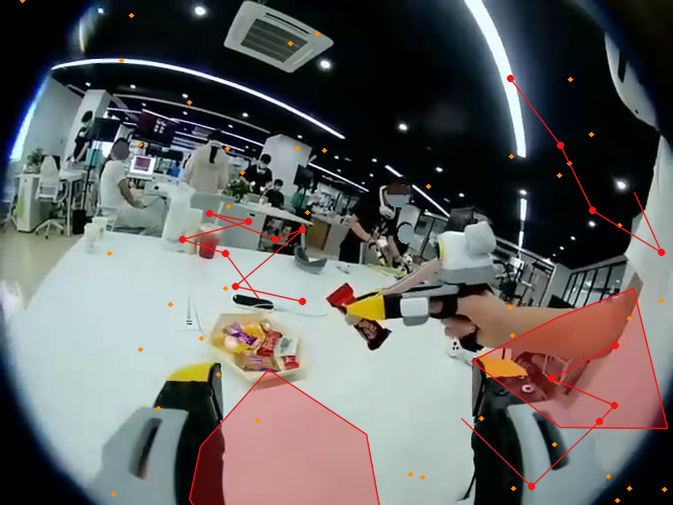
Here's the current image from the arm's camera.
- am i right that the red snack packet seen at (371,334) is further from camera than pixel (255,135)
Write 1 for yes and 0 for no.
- 0
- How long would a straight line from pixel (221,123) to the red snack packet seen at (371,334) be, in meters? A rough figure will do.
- Just about 6.9 m.
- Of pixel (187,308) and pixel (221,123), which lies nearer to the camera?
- Pixel (187,308).
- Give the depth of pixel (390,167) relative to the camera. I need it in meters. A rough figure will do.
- Its depth is about 5.2 m.
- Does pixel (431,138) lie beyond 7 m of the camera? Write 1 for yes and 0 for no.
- 0
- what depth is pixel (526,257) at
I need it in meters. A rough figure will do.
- It's about 4.5 m away.
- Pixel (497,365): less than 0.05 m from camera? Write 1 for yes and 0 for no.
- 0
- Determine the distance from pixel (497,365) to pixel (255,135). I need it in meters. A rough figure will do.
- Best guess: 6.8 m.
